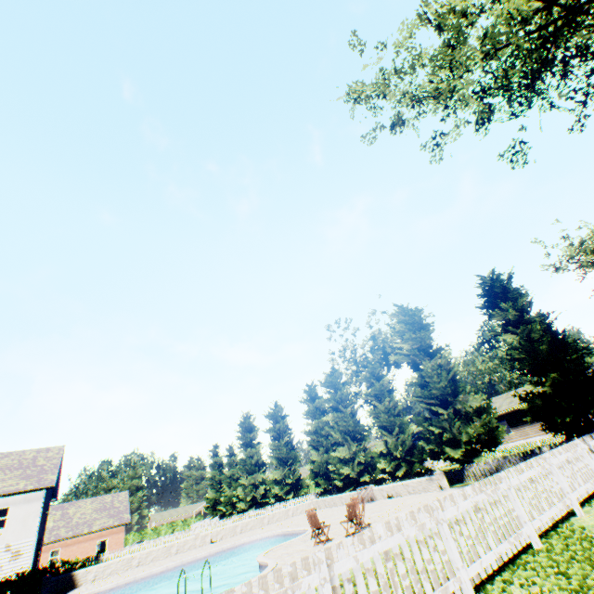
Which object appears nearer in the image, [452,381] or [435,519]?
[435,519]

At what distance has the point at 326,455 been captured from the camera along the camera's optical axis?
30984 millimetres

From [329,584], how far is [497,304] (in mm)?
21942

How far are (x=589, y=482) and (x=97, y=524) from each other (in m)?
54.6

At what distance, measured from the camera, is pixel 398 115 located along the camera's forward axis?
15.1 meters

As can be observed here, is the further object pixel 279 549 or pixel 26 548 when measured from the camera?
pixel 26 548

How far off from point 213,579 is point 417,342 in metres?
20.9

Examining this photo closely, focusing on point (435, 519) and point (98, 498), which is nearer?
point (435, 519)

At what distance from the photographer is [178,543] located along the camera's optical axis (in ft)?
72.1

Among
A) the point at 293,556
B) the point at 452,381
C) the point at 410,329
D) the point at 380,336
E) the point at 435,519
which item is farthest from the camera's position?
the point at 380,336

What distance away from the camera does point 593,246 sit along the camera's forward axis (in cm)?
2970

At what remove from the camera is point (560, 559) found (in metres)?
5.39

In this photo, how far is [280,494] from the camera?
33.0 metres

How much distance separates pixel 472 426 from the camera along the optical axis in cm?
1989

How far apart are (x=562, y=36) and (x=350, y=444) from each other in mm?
29420

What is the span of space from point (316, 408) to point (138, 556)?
19525 mm

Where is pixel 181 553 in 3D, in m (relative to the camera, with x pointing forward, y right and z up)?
(21.56, -8.39, -18.63)

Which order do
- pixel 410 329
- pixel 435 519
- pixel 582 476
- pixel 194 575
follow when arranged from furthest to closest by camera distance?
1. pixel 410 329
2. pixel 194 575
3. pixel 582 476
4. pixel 435 519

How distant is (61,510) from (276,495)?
3305 cm

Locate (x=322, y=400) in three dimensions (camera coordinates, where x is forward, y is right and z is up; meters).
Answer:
(30.48, 2.62, -10.62)

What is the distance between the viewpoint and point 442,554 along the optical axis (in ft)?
16.3

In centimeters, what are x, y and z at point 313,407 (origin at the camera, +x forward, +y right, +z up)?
(3438, 188, -1284)

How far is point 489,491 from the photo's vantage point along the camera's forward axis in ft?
20.7
